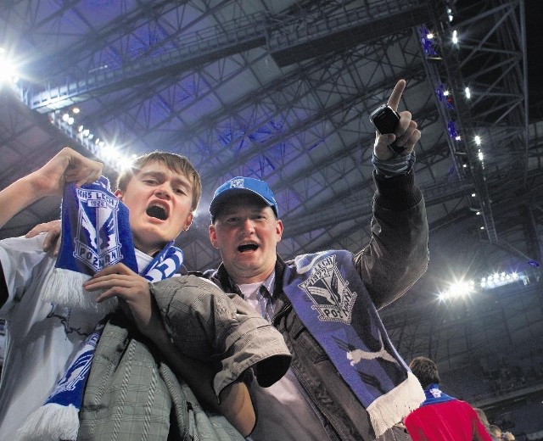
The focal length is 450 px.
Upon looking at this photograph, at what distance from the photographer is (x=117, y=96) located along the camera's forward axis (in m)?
12.6

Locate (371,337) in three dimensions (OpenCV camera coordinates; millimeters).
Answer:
(363, 428, 1649)

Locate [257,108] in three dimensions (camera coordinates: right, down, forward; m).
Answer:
(-0.44, -3.54, 14.24)

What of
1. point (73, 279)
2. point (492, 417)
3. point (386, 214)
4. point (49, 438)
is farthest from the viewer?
point (492, 417)

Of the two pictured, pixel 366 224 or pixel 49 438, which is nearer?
pixel 49 438

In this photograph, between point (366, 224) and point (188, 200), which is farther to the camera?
point (366, 224)

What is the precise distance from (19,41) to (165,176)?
1127 centimetres

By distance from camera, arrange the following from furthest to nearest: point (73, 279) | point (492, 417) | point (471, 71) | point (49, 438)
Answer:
point (492, 417) → point (471, 71) → point (73, 279) → point (49, 438)

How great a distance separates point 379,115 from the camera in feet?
5.30

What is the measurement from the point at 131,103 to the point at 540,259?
1728cm

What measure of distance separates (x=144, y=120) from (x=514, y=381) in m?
17.7

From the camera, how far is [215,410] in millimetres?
1274

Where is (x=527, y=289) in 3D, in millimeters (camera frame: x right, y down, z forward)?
(11054, 2988, 19562)

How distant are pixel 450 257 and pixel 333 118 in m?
9.98

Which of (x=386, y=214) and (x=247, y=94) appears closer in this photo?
(x=386, y=214)

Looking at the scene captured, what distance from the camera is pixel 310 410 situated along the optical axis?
1622 millimetres

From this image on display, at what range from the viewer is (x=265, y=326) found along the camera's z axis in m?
1.21

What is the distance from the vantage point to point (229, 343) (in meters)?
1.18

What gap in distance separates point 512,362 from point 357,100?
13810 mm

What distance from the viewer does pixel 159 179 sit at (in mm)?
1824

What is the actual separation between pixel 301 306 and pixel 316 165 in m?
15.3

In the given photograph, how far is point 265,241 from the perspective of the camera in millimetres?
1906

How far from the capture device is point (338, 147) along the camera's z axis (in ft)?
54.7
